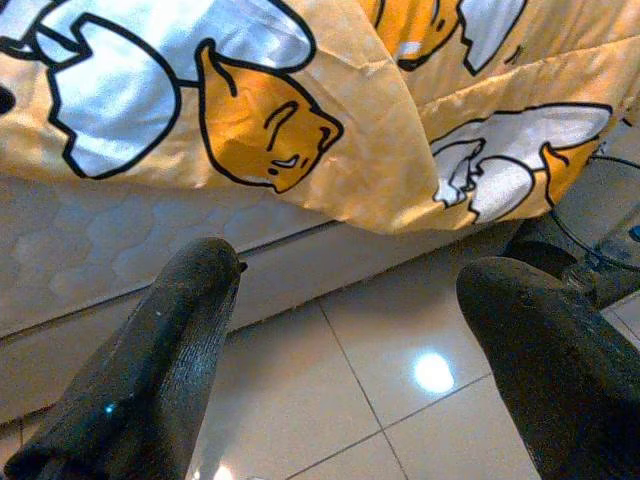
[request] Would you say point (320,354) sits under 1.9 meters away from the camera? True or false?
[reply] True
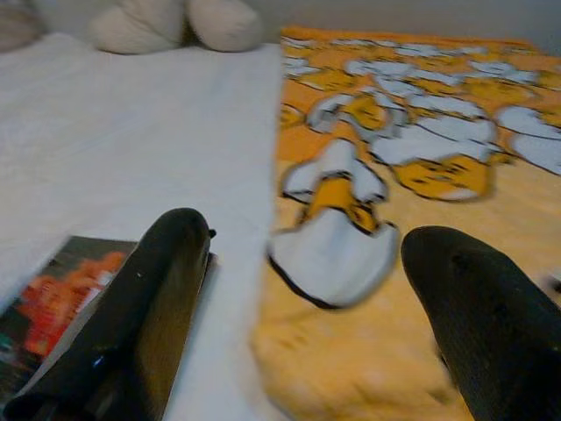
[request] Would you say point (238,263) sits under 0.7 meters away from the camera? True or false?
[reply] True
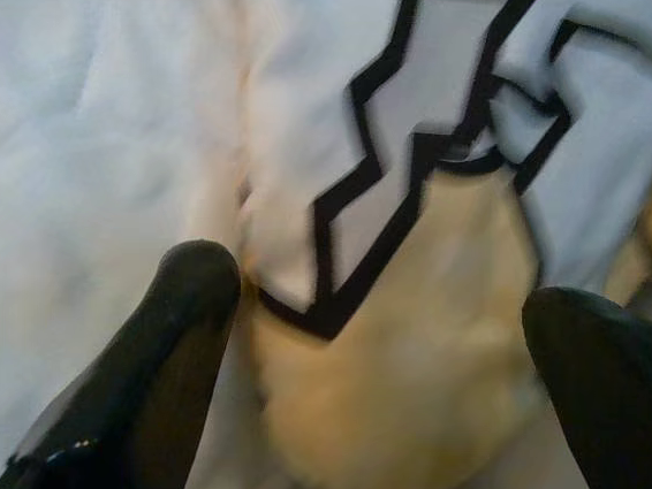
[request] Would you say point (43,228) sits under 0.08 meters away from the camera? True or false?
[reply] False
